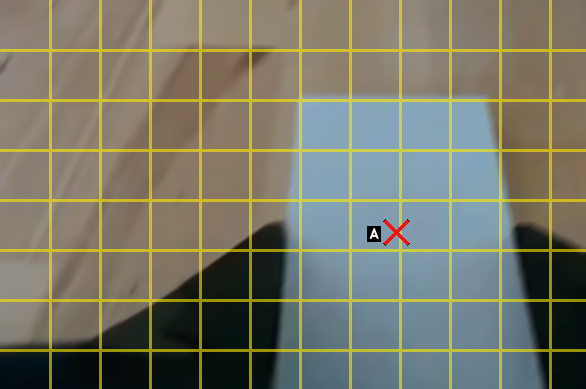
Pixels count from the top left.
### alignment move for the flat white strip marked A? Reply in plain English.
Move the gripper 0.2 inches left and 0.3 inches up.

